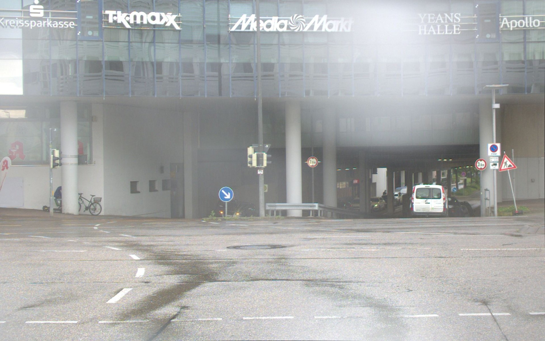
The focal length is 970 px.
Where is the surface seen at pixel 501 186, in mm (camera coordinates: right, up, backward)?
(11922, -1016, -50265)

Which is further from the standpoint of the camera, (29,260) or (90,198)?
(90,198)

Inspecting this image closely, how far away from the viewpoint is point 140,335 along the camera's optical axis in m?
8.83

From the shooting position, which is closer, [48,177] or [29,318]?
[29,318]

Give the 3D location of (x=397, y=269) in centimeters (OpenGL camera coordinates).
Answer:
(187, -150, -1434)

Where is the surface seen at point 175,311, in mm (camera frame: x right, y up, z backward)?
(-1005, -1521, -10313)

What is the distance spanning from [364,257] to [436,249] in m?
2.18

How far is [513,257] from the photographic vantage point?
16.7 meters

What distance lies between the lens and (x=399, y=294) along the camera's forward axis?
11.5 metres

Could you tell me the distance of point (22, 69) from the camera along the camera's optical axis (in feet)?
142

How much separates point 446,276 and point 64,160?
33119 millimetres

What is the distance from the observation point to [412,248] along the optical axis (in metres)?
18.9

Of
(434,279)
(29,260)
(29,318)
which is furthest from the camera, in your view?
(29,260)

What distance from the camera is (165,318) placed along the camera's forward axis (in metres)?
9.89

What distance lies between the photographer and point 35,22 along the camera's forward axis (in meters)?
43.2

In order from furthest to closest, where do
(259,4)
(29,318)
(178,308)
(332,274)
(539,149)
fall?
(539,149) → (259,4) → (332,274) → (178,308) → (29,318)

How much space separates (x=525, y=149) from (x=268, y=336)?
48646 mm

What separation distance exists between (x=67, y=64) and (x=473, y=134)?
24182 millimetres

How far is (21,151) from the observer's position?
4847cm

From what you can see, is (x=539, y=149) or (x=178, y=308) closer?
(x=178, y=308)

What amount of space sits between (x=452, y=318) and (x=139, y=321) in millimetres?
3081

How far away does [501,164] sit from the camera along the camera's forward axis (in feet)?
148

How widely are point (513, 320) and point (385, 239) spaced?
40.4 ft
